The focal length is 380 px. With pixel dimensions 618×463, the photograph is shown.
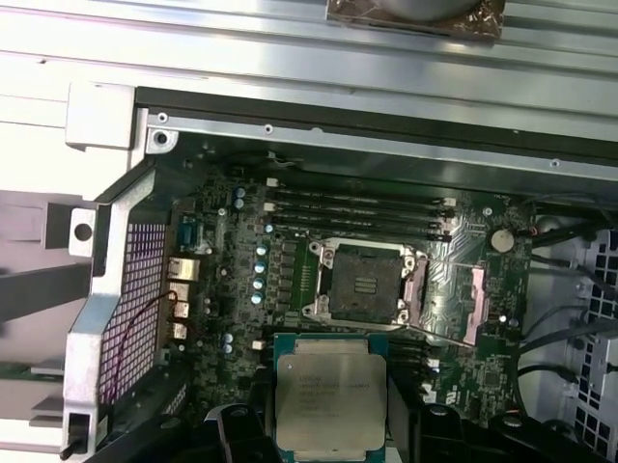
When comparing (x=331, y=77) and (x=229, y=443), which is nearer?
(x=229, y=443)

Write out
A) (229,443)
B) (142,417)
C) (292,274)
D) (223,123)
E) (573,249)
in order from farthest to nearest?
(573,249) > (292,274) > (142,417) > (223,123) > (229,443)

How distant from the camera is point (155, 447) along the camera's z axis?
0.302ft

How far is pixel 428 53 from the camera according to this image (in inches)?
13.96

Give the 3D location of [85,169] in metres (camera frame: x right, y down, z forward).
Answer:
(-0.106, -0.033, 0.182)

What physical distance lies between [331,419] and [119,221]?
0.140 metres

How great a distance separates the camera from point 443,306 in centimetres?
33.5

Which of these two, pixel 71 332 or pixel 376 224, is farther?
pixel 376 224

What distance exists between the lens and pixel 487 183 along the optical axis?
0.979 ft

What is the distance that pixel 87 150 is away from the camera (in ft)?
0.594

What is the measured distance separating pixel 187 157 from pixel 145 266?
81 mm

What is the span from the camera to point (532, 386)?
0.351m

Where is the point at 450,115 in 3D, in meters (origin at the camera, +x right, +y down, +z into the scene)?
(0.134, -0.115, 0.358)

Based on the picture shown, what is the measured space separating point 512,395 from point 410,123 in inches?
11.19

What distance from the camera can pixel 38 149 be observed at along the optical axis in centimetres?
34.5

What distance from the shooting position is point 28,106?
1.130ft

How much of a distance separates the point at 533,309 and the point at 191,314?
309mm

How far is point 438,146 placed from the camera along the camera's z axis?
182 millimetres

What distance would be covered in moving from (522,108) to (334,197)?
0.202 meters

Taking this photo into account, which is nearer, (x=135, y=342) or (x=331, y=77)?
(x=135, y=342)

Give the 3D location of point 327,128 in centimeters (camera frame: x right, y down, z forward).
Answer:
(1.0, -5.1, 18.0)

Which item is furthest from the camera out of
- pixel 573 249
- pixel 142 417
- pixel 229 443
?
pixel 573 249

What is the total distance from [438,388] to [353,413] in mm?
222
